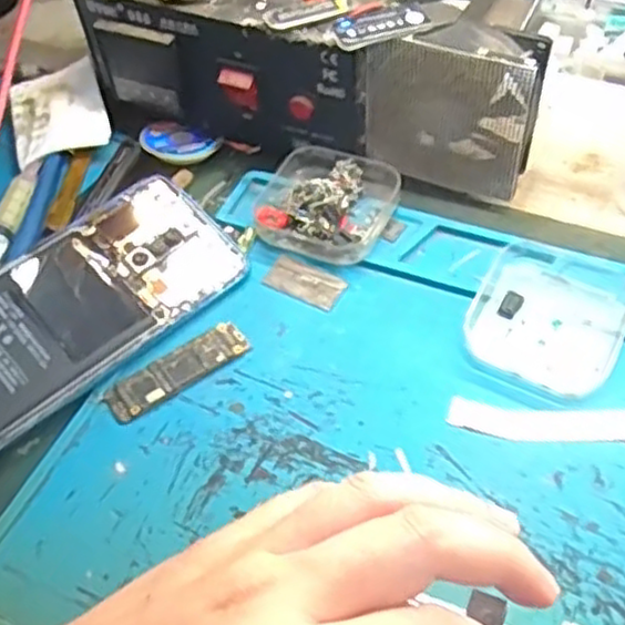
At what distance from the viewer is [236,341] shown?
1.180ft

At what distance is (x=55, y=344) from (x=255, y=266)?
9.9cm

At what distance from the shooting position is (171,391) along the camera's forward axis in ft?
1.140

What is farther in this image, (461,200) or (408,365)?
(461,200)

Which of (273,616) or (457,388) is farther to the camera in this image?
(457,388)

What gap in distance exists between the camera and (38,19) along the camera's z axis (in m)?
0.503

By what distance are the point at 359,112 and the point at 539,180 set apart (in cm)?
10.6

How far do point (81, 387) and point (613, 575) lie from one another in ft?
0.741

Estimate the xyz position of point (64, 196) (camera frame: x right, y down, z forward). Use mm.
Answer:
(-133, -63, 426)

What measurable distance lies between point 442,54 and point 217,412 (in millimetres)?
188

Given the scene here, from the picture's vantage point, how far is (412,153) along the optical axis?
1.315 ft

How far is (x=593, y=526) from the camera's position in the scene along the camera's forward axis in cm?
29.7

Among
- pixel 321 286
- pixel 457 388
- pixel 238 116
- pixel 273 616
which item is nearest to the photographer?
pixel 273 616

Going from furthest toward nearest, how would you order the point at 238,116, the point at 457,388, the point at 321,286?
the point at 238,116
the point at 321,286
the point at 457,388

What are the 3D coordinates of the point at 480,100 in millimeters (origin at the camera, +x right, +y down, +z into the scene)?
(80, -101, 367)

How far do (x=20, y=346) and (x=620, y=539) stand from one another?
0.258m

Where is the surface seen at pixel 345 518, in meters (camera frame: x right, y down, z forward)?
(0.009, 0.059, 0.230)

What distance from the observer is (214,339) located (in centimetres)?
36.0

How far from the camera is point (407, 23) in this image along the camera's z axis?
349 millimetres

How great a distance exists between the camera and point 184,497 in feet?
1.052

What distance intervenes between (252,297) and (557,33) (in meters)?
0.269

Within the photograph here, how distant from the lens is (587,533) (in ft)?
0.969

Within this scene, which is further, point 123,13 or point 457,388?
point 123,13
